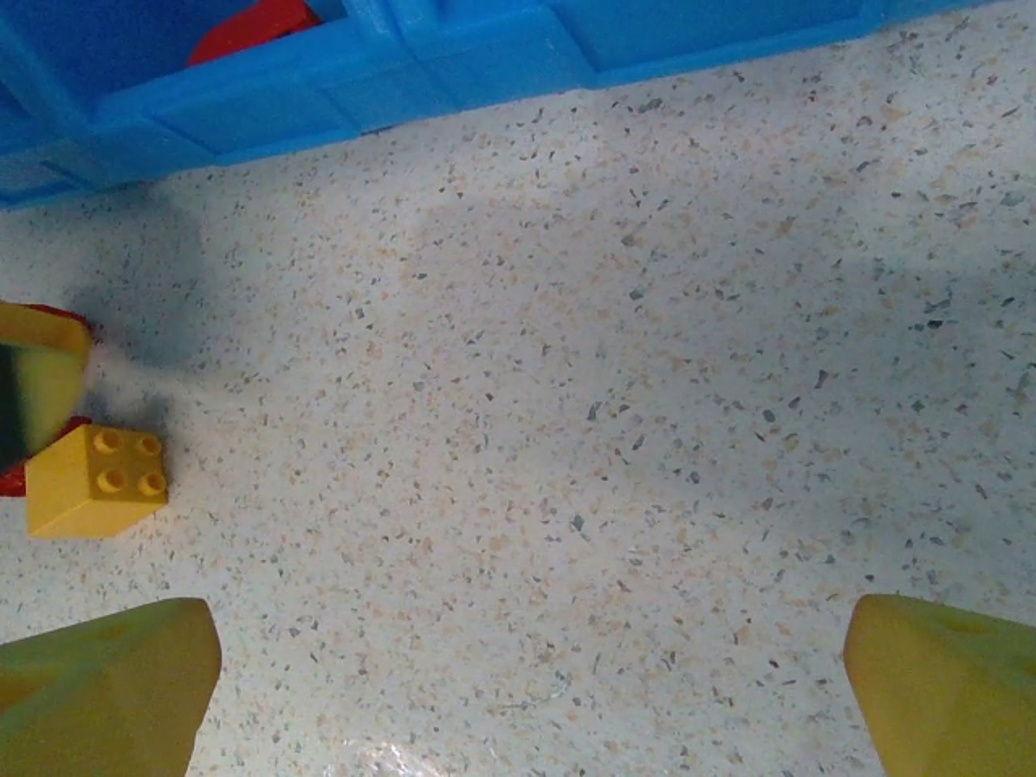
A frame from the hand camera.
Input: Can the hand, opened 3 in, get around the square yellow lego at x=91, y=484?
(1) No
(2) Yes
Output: (2)
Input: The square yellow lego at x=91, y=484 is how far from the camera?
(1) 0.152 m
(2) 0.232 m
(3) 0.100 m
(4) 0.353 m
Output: (2)
